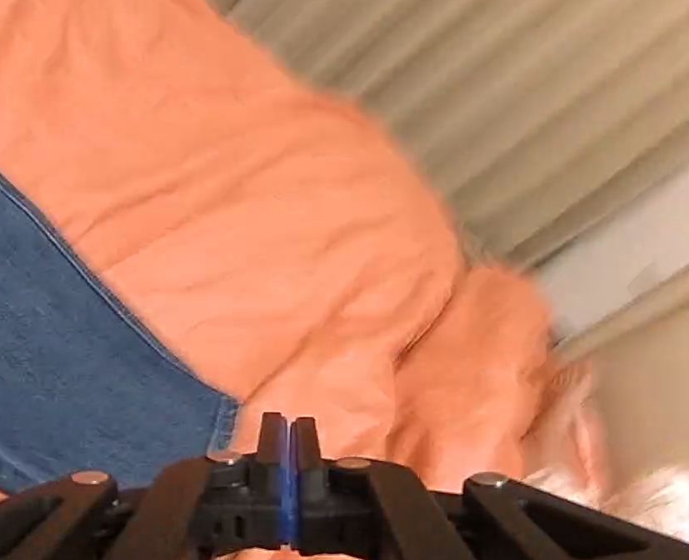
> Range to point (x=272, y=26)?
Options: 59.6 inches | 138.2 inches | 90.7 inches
59.6 inches
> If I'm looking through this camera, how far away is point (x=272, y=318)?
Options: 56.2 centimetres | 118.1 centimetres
56.2 centimetres
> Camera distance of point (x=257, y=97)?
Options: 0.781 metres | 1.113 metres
0.781 metres
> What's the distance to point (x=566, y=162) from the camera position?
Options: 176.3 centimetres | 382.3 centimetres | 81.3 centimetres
176.3 centimetres
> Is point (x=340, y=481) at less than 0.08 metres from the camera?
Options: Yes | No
No
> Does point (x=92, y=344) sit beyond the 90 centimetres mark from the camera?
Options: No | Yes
No
